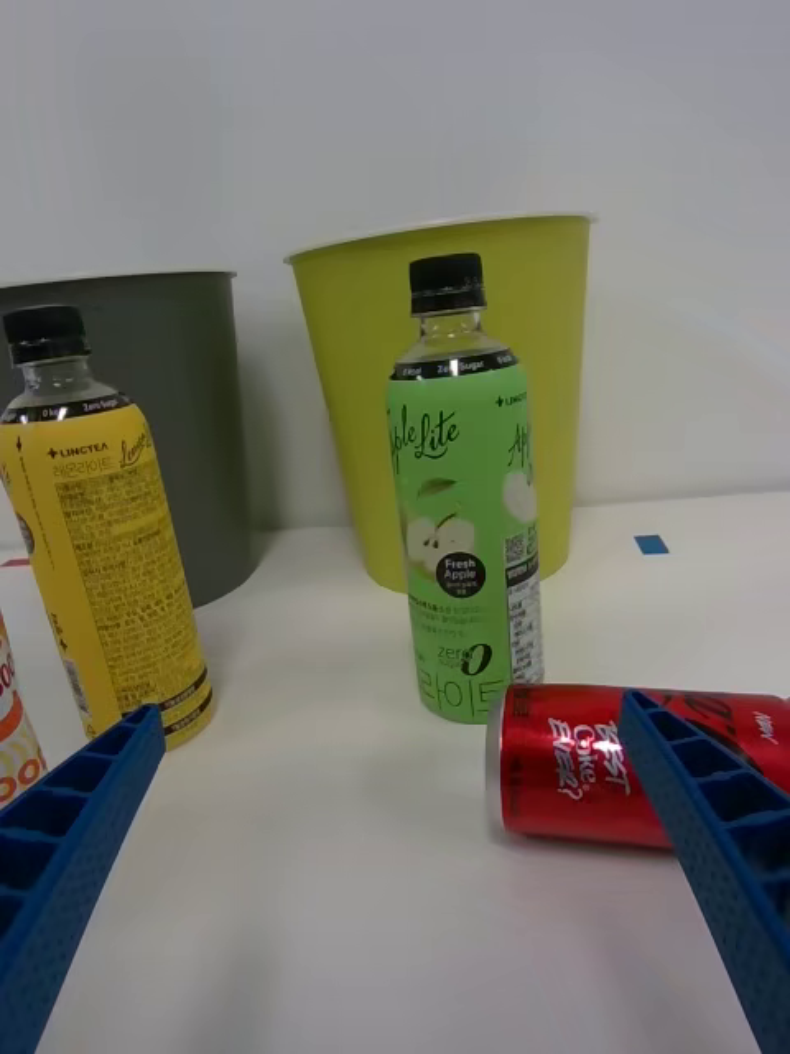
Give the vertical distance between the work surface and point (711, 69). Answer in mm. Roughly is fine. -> Its height is 329 millimeters.
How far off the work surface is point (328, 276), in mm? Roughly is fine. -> Its height is 213 millimeters.
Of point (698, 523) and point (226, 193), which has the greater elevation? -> It's point (226, 193).
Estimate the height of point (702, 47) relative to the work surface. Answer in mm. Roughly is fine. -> Its height is 344 millimeters.
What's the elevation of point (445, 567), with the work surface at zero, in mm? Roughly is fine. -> It's 84 millimeters up.
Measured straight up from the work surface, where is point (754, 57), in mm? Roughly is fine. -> It's 332 millimeters up.
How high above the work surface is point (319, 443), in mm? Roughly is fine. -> Its height is 80 millimeters.
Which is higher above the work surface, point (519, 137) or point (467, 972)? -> Point (519, 137) is higher.
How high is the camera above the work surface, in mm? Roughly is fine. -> It's 193 millimeters up.
